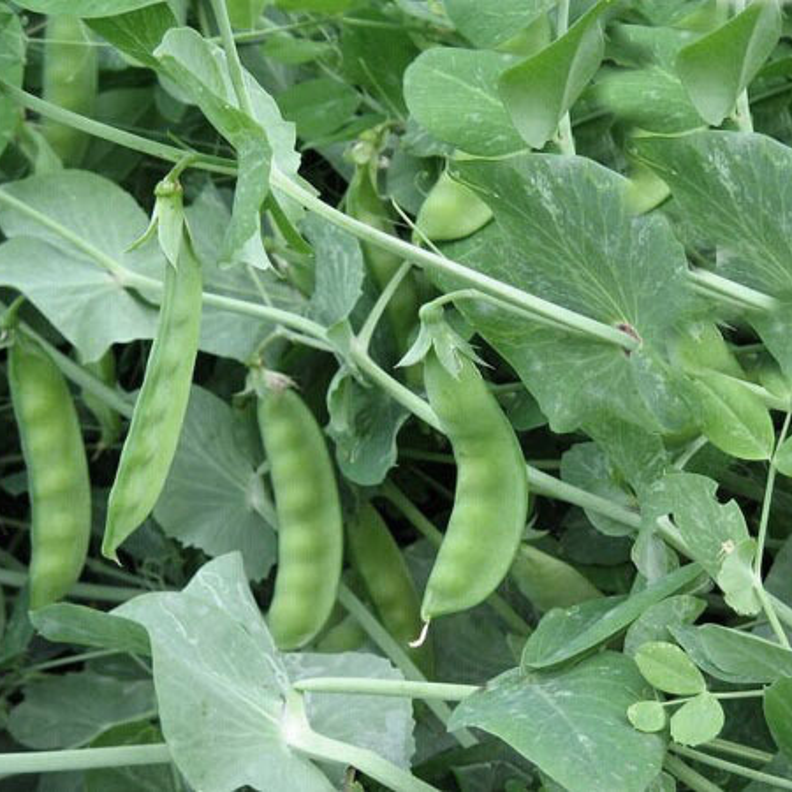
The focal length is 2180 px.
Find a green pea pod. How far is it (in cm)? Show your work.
Position in the image: (157, 403)
Edge pixels: (115, 555), (189, 242)
Apparent size = √((189 − 115)² + (555 − 242)²) = 322 px
Actual size ≈ 6.7 cm
Depth = focal length × actual size ÷ apparent size = 2180 × 6.7 ÷ 322 = 45.4 cm
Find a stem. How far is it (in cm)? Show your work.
Position in the image: (386, 687)
Edge pixels: (294, 683), (481, 689)
Apparent size = √((481 − 294)² + (689 − 683)²) = 187 px
Actual size ≈ 4.0 cm
Depth = focal length × actual size ÷ apparent size = 2180 × 4.0 ÷ 187 = 46.6 cm
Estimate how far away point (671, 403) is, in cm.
45.8
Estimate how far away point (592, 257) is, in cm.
45.0
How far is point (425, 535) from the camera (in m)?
0.609
